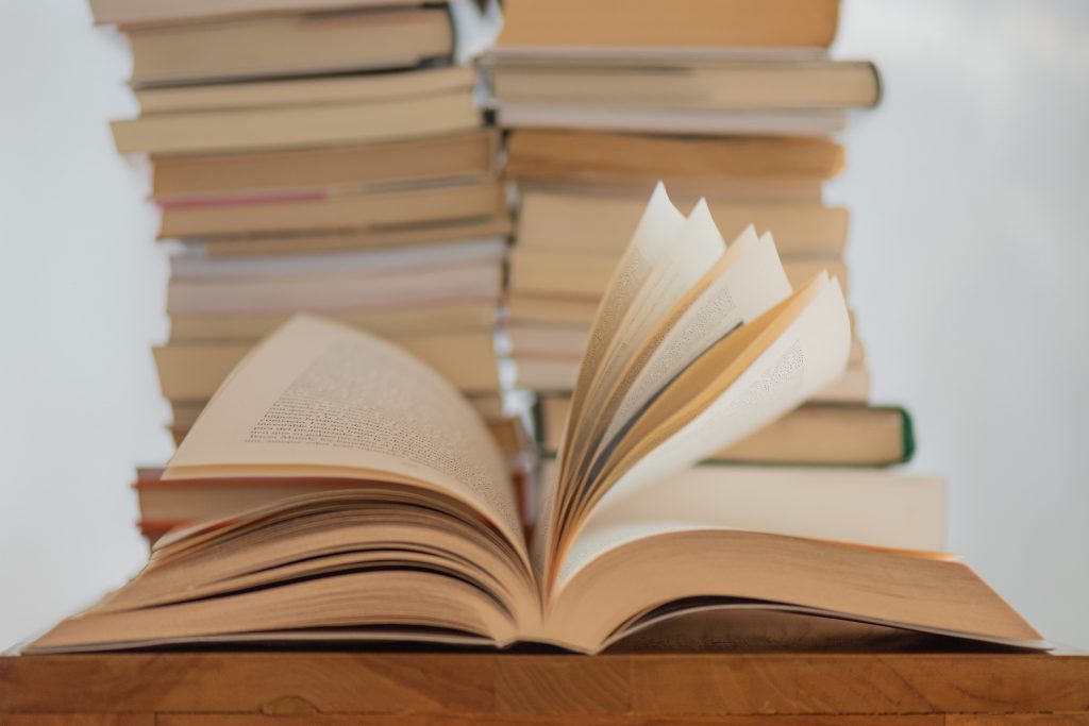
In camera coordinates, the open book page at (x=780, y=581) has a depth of thirty-five centimetres.
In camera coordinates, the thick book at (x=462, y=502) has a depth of thirty-six centimetres.
